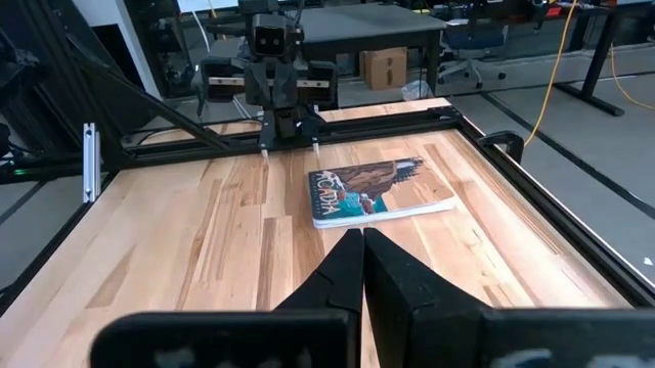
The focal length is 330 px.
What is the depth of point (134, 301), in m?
0.405
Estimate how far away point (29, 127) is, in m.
2.239
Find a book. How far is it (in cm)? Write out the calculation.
Position in the image: (366, 193)
Endpoints: (311, 201), (443, 182)
Apparent size = √((443 - 311)² + (201 - 182)²) = 133 px
Physical size ≈ 21.3 cm
Distance from the camera = focal length × physical size / apparent size = 330 × 21.3 / 133 = 52.8 cm
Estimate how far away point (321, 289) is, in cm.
6.5
